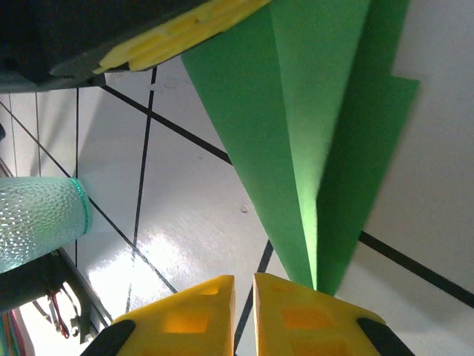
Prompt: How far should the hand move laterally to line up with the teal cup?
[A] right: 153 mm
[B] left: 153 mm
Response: B

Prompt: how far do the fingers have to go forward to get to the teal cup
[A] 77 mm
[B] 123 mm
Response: B

